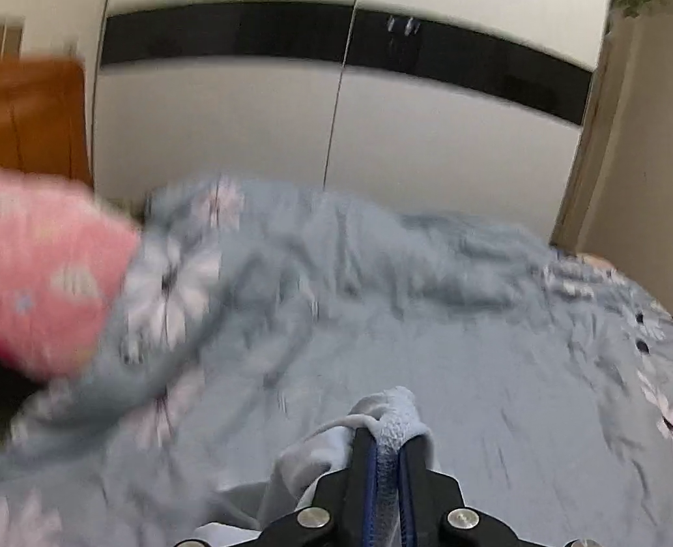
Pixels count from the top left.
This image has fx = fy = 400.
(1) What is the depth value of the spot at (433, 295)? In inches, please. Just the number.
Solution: 31.0
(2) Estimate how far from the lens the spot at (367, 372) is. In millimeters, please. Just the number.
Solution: 640
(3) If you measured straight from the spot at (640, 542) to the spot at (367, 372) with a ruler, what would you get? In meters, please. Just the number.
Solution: 0.515
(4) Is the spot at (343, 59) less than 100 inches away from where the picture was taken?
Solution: Yes
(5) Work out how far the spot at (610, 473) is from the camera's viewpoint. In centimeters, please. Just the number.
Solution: 45.1
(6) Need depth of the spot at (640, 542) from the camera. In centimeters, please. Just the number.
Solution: 33.3
